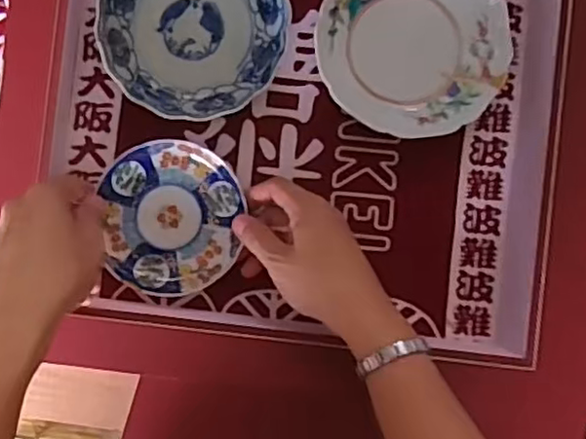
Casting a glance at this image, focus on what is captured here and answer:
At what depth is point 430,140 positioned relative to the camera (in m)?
0.563

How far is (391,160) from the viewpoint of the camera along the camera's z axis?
22.05 inches

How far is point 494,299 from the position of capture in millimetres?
575

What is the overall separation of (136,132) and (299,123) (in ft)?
0.444

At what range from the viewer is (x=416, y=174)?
56.5 cm

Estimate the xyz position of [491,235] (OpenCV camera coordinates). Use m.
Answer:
(0.156, 0.011, 0.577)

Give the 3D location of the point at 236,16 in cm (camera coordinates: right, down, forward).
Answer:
(-4.7, -16.6, 52.3)

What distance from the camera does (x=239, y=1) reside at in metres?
0.523

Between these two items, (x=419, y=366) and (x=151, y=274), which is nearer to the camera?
(x=419, y=366)

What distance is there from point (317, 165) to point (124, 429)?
0.270 meters

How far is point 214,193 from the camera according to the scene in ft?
1.720

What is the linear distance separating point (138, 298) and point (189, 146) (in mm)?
131

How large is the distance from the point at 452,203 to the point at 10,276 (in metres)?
0.362

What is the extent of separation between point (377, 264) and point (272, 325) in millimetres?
101

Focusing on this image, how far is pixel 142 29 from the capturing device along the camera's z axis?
0.511 m

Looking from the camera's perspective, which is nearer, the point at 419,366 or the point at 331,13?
the point at 419,366

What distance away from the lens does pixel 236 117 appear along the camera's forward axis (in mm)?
538

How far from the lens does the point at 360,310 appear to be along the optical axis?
1.469 feet

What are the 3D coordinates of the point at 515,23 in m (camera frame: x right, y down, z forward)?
(0.178, -0.164, 0.580)

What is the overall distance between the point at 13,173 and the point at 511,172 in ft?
1.308
